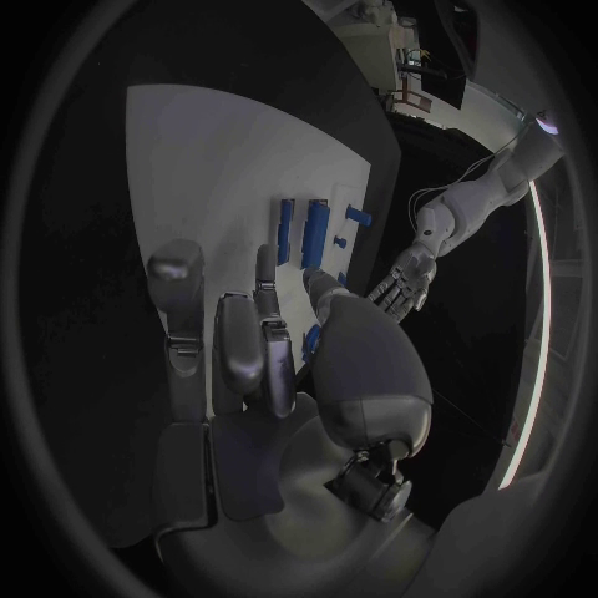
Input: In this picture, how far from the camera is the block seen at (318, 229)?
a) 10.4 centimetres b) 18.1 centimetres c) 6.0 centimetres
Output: b)
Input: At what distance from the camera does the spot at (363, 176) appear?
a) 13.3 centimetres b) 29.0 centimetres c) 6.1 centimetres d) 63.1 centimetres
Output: b)
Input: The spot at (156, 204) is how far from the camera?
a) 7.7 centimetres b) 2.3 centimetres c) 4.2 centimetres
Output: a)
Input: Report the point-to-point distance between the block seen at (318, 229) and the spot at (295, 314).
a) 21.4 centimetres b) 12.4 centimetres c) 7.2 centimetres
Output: b)
